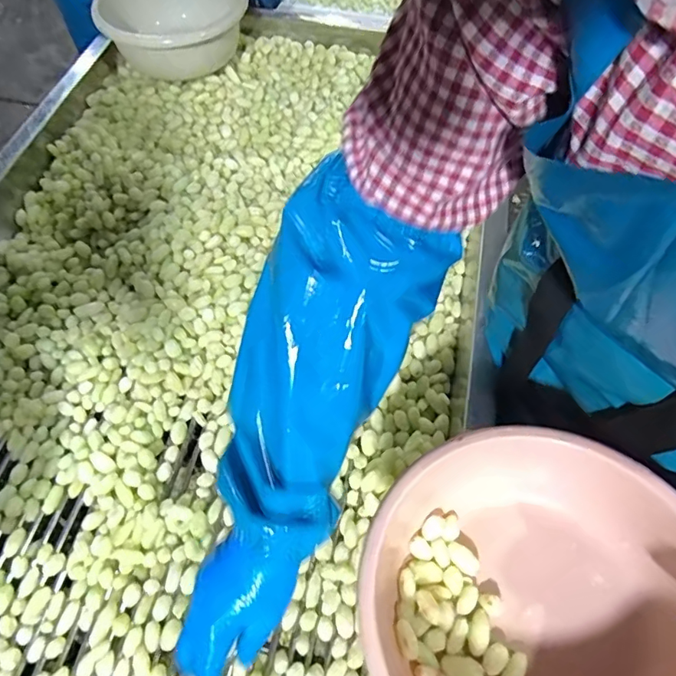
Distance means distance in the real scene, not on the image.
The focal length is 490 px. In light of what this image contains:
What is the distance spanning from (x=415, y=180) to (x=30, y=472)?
54.6 centimetres

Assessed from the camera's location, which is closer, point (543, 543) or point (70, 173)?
point (543, 543)

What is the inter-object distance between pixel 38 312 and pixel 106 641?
410 millimetres

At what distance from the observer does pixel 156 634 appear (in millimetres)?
476

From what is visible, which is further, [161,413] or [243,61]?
[243,61]

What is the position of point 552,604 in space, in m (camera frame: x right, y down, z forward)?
(0.167, 0.208, 0.388)

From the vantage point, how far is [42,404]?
0.594 meters

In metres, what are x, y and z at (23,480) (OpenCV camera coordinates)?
(-0.363, 0.163, 0.556)

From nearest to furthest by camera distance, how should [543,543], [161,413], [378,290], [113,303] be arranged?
[378,290] < [543,543] < [161,413] < [113,303]

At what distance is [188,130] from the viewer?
805 millimetres

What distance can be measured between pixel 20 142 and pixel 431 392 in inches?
27.09

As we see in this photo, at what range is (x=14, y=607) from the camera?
1.607 feet

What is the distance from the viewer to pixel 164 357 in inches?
24.07

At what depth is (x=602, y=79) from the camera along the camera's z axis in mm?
189

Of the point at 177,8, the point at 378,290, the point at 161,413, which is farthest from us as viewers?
the point at 177,8

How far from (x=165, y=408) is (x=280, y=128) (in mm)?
505

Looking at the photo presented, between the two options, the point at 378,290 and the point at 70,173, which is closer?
the point at 378,290

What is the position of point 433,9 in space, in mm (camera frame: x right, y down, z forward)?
(45, -156, 230)

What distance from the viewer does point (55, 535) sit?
53.0 cm

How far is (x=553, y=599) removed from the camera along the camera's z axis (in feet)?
1.276

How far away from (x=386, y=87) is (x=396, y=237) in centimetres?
9.0

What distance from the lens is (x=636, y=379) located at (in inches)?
13.89

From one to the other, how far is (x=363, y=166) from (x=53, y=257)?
55.2 cm
